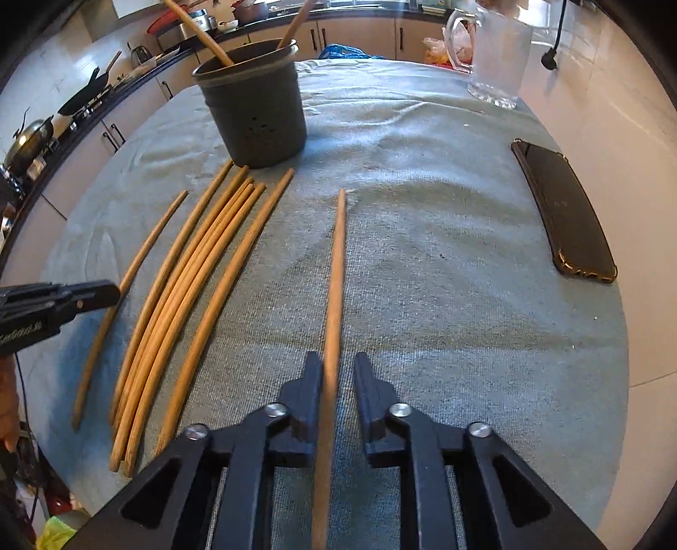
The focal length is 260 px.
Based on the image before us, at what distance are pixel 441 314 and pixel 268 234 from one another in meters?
0.120

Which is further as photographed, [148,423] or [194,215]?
[194,215]

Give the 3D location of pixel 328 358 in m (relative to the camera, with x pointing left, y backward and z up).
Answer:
(0.003, -0.127, -0.033)

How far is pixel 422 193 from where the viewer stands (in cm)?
17.1

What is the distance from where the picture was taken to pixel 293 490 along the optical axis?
0.337ft

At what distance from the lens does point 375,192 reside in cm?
17.6

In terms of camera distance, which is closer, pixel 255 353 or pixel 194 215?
pixel 255 353

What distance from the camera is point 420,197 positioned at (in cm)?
17.0

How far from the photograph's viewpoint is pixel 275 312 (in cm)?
14.5

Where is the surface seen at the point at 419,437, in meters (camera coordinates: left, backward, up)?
(-0.025, -0.065, -0.043)

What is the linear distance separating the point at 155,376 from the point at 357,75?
1.436 ft

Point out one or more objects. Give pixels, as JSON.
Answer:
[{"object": "black phone", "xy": [563, 212]}, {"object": "glass jug", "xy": [495, 55]}]

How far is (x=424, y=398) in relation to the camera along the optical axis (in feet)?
0.383

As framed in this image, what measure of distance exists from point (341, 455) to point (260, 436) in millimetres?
62

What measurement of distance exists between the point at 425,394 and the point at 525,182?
0.673 feet

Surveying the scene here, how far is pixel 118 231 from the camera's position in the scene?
7.77 inches

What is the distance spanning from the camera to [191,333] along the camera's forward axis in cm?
14.4

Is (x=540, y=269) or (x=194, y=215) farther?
(x=194, y=215)
